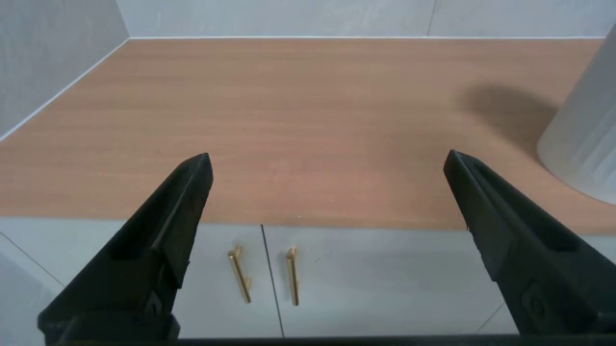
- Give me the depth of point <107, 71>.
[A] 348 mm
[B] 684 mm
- [B] 684 mm
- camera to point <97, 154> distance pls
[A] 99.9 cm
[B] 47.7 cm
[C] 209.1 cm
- [B] 47.7 cm
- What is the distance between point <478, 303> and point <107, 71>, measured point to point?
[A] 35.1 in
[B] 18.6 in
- [A] 35.1 in
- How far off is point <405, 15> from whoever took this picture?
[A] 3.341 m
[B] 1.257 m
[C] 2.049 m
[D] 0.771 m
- [D] 0.771 m
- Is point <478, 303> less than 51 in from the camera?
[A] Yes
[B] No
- [A] Yes
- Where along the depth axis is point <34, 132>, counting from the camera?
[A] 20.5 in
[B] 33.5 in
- [A] 20.5 in
